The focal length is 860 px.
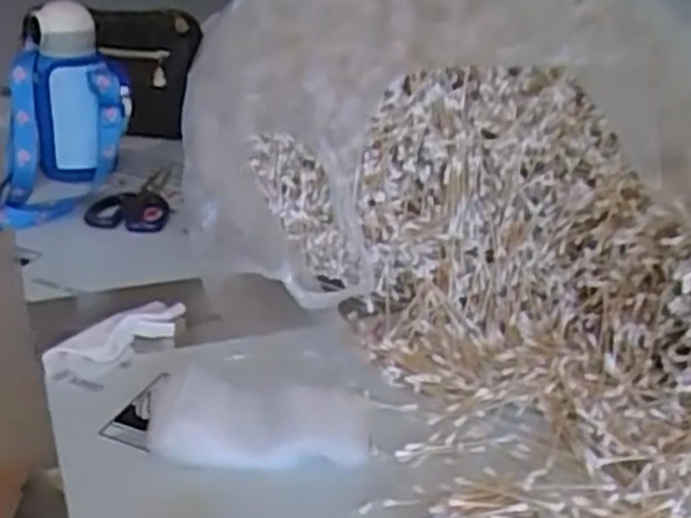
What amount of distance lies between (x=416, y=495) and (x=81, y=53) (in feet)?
2.16

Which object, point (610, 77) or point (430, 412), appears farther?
point (610, 77)

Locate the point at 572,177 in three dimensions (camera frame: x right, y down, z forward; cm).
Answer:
(21.2, -7.7, 81.4)

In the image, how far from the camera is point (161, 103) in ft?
3.86

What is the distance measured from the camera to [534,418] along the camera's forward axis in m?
0.69

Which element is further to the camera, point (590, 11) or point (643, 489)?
point (590, 11)

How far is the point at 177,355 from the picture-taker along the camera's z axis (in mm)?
731

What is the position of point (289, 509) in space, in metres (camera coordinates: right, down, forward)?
(-0.038, 0.172, 0.588)

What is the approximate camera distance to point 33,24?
1.01 meters

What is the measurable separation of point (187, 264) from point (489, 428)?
0.36 meters

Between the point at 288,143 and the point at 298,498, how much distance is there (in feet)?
1.11

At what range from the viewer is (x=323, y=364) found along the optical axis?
72.6 centimetres

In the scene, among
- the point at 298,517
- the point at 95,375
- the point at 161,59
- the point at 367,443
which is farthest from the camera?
the point at 161,59

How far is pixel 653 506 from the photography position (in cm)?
60.3

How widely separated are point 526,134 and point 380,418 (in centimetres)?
29.9

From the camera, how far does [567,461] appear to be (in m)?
0.64

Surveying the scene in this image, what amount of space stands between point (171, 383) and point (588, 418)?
0.33m

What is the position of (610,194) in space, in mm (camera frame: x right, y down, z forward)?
(241, -58, 791)

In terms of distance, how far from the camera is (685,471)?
0.62 metres

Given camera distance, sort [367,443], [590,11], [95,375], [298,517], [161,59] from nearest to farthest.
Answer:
[298,517] < [367,443] < [95,375] < [590,11] < [161,59]

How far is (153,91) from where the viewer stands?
116.5cm

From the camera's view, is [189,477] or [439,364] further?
[439,364]

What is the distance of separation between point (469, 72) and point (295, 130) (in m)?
0.17
